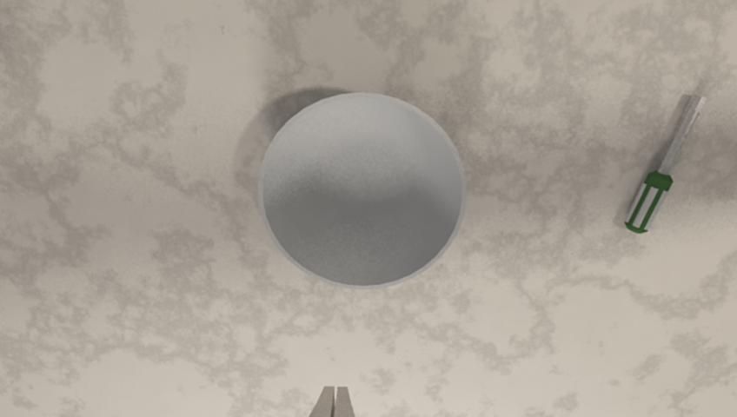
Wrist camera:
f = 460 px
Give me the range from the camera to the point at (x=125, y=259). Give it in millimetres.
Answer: Around 357mm
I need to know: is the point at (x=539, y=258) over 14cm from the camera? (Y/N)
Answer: Y
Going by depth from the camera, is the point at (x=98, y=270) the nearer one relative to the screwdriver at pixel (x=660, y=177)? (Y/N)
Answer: N
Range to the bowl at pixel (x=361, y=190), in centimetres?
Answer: Around 32.9cm
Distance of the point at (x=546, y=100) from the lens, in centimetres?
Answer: Around 30.8cm
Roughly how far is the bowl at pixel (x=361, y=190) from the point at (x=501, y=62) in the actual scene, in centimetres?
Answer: Around 12.7cm
